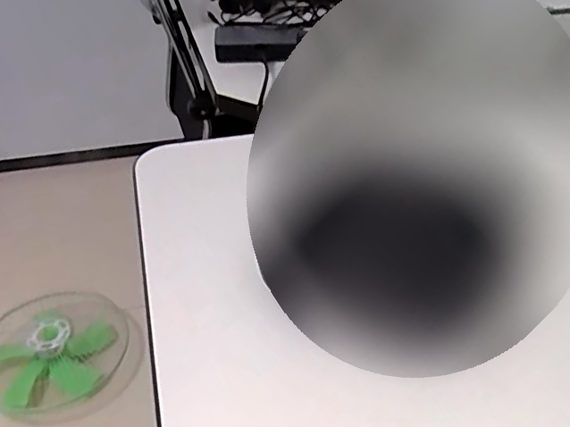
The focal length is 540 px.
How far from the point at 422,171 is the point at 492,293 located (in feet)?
0.347

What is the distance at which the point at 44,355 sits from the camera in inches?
45.48

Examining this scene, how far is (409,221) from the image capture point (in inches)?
16.38

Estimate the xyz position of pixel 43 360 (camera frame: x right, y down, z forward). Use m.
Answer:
(-0.519, 0.316, 1.159)

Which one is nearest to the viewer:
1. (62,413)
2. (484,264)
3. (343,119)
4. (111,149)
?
(484,264)

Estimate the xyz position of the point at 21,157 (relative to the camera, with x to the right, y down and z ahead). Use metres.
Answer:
(-0.817, -0.173, 1.675)

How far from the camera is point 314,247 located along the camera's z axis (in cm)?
41.8

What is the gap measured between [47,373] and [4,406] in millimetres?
101

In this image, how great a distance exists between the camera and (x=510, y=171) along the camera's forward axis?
45.0 centimetres

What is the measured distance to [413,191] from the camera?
42.0cm

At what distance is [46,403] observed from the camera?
1.070m

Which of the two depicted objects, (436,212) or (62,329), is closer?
(436,212)

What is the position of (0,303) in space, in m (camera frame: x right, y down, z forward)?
(-0.673, 0.212, 1.275)

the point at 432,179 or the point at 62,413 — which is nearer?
the point at 432,179

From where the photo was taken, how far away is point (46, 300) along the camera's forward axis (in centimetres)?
129.1

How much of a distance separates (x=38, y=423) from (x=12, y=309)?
28.6 centimetres

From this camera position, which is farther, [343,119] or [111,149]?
[111,149]

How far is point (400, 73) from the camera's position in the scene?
1.706ft

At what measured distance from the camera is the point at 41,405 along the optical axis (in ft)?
3.484

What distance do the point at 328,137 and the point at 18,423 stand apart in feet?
3.297

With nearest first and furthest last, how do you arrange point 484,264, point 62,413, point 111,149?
point 484,264
point 62,413
point 111,149

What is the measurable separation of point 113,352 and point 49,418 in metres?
0.176

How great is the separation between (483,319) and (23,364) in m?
1.069
